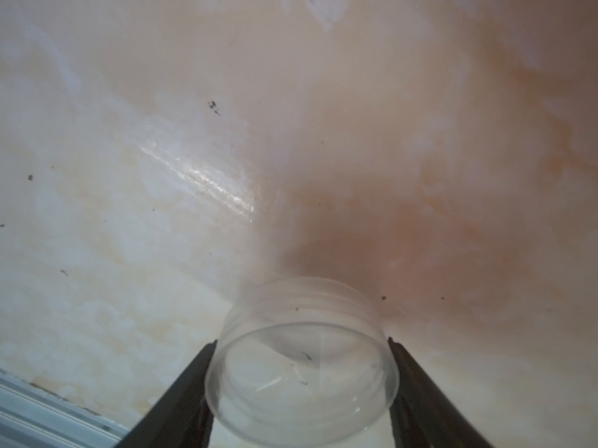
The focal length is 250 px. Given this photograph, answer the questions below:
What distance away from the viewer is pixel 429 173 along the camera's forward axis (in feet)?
0.28

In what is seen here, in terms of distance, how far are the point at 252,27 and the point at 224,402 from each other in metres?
0.11

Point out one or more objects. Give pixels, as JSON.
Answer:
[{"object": "clear round lid", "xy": [302, 372]}]

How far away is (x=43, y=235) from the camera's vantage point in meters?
0.11

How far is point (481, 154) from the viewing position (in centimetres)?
8.2

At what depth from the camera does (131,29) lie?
7.6 centimetres

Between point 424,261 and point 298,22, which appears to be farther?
point 424,261

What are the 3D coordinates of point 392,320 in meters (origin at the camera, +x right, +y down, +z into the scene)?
(0.041, 0.039, 0.111)

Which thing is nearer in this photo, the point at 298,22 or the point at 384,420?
the point at 298,22

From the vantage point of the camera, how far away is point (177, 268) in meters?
0.11

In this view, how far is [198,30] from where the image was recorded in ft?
0.25

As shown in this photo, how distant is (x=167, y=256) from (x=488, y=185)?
126mm

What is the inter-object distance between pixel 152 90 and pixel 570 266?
0.531ft

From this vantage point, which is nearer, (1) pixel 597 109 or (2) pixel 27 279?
(1) pixel 597 109

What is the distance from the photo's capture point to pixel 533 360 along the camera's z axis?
11.3 cm

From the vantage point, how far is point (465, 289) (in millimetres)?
102

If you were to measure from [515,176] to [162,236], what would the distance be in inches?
5.22

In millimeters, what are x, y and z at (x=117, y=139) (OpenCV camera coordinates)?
(-66, -29, 90)
